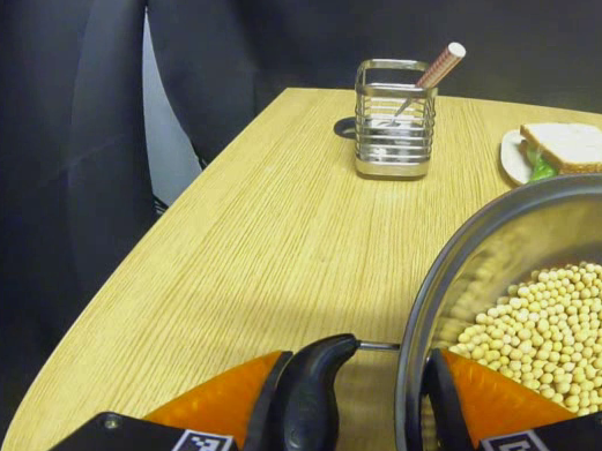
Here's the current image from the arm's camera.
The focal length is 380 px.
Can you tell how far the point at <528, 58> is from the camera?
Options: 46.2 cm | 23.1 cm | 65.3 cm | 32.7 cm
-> 46.2 cm
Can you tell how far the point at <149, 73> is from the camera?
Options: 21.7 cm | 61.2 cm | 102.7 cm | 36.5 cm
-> 61.2 cm
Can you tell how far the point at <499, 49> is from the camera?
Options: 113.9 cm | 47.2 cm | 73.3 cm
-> 47.2 cm
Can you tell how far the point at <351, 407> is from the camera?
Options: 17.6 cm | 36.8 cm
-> 17.6 cm
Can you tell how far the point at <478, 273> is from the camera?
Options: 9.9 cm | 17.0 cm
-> 17.0 cm
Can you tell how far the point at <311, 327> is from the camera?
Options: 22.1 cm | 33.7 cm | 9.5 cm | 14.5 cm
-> 22.1 cm
